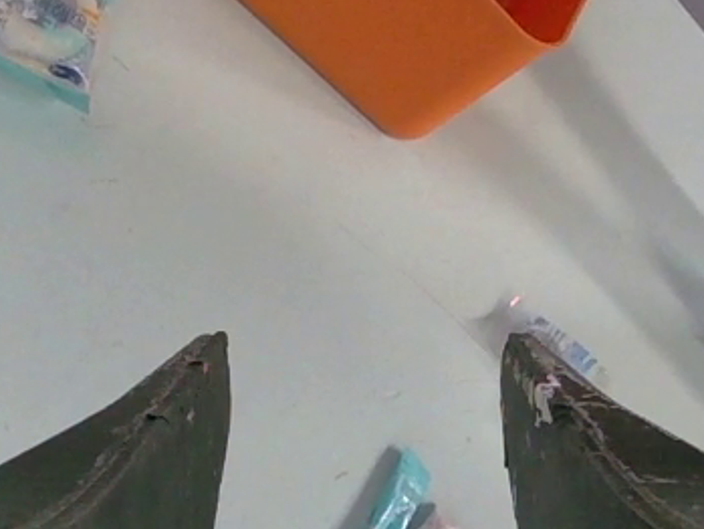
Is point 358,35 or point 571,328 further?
point 571,328

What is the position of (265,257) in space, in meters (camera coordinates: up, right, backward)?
(0.004, -0.044, -0.449)

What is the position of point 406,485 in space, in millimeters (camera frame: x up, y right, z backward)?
(-112, 28, -444)

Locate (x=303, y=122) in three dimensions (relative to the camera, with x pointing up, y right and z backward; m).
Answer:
(0.080, -0.027, -0.490)

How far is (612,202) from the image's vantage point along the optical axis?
61.3cm

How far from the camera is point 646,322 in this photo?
0.590 meters

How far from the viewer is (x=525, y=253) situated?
550mm

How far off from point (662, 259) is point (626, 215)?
0.138 feet

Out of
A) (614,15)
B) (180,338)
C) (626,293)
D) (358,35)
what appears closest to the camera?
(180,338)

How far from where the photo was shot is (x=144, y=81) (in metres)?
0.445

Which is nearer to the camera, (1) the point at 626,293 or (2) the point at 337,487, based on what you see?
(2) the point at 337,487

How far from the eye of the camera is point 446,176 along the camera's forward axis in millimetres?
536

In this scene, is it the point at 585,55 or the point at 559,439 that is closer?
the point at 559,439

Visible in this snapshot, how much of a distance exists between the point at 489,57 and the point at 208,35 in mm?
154

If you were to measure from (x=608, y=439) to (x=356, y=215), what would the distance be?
0.398m

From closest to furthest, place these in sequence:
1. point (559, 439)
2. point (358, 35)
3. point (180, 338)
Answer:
point (559, 439) → point (180, 338) → point (358, 35)

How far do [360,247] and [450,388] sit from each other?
93 millimetres

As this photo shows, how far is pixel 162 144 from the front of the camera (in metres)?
0.438

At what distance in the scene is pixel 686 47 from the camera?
2.425 feet

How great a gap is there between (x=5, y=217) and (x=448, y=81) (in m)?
0.232

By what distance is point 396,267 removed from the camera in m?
0.492

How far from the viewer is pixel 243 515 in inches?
15.71

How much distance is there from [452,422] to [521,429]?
14.12 inches
